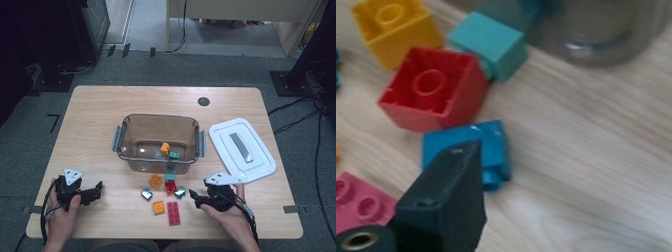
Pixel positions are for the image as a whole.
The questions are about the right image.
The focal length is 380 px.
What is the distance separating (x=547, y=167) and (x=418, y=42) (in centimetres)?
8.9

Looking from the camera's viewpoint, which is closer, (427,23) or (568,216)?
(568,216)

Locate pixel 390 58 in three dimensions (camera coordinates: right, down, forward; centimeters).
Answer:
(-5.2, -3.2, 18.8)

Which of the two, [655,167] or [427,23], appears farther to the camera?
[427,23]

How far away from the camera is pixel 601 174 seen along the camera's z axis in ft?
0.466

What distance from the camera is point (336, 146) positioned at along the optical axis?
0.181 m

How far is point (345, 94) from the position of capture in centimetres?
19.7

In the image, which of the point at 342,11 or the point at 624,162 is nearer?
the point at 624,162

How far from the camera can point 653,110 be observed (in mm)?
151

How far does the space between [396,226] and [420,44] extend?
132 mm

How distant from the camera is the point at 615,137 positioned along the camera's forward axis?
0.149 meters

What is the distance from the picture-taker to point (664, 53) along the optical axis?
165 millimetres

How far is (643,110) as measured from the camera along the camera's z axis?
15.3 cm

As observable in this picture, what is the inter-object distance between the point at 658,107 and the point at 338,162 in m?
0.140

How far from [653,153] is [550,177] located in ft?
0.136

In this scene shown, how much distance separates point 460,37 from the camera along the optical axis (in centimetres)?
17.8

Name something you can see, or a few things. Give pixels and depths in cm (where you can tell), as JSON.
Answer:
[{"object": "clear bin", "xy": [638, 13]}, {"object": "small blue brick", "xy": [492, 143], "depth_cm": 14.4}]

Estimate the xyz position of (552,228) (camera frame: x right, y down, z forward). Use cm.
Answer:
(1.8, 3.8, 13.6)
